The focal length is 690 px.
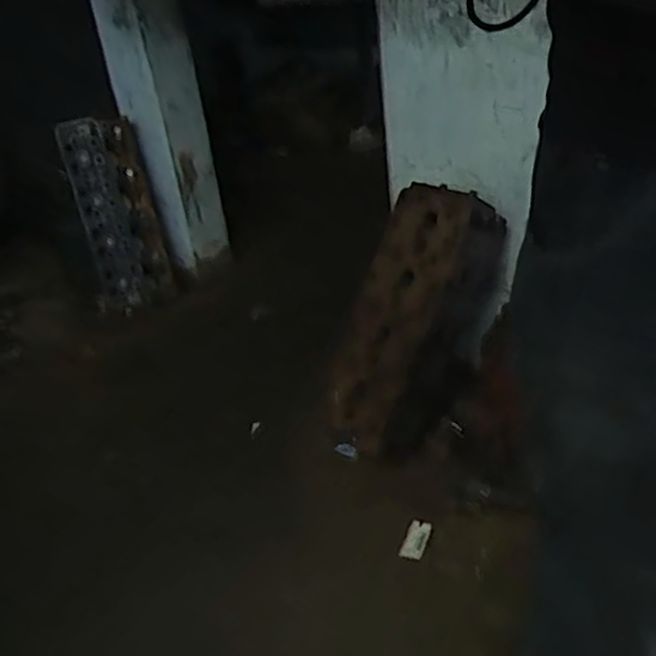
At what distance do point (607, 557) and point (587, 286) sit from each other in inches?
7.23

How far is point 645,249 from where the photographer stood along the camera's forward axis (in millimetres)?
372

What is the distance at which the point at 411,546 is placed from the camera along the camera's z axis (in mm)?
1125

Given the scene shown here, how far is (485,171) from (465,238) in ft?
0.456

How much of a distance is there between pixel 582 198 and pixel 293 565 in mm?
954

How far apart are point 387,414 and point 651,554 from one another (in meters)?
0.830

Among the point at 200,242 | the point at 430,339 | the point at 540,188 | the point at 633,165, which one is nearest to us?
the point at 633,165

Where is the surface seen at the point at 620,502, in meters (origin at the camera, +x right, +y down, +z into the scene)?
(0.181, 0.108, 0.428)

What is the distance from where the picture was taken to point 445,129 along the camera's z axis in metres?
1.357

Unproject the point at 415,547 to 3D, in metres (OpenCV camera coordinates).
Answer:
(0.143, 0.357, 1.123)

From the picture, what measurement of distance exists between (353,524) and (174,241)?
4.697 ft

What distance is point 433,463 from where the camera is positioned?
135.4 cm

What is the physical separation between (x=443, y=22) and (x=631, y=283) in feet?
3.433

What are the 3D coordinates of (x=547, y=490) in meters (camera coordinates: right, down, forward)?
(0.142, 0.105, 0.448)

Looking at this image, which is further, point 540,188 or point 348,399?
point 348,399

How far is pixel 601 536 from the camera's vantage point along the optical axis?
442 millimetres

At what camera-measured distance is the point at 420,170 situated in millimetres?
1420

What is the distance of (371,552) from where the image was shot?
1.268 metres

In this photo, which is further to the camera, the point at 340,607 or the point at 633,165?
the point at 340,607

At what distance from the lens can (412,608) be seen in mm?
1017

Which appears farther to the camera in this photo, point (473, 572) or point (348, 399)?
point (348, 399)

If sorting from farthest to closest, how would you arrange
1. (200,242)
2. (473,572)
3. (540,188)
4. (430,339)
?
(200,242)
(430,339)
(473,572)
(540,188)

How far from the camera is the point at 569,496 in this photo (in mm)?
442
